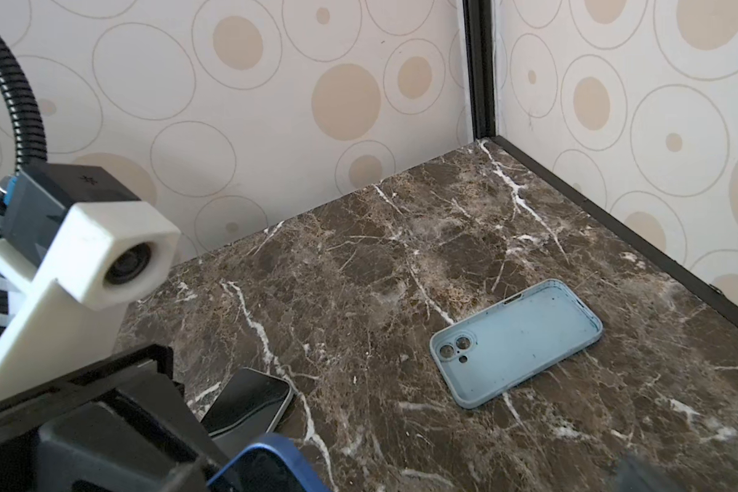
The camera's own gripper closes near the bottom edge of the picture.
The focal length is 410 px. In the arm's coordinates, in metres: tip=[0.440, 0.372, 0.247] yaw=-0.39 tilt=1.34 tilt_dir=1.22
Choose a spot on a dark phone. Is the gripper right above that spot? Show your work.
Dark phone: pixel (253, 399)
Where the gripper would land: below the picture
Gap right in the picture ≈ -0.180 m
Gap up in the picture ≈ 0.168 m
Picture right, in the arm's axes = (cos(yaw), sin(yaw)) = (cos(-0.39), sin(-0.39)) = (0.925, -0.380)
Picture up, in the arm's axes = (-sin(yaw), cos(yaw)) = (0.380, 0.925)
Move = gap right × picture right + gap up × picture up = -0.180 × (0.925, -0.380) + 0.168 × (0.380, 0.925) = (-0.103, 0.224) m
Goal = tip + move = (0.440, 0.372) + (-0.103, 0.224) = (0.337, 0.596) m
Distance to move = √((-0.103)² + 0.224²) = 0.247 m
Lined up (within 0.02 m)? 0.247 ≥ 0.02, so no
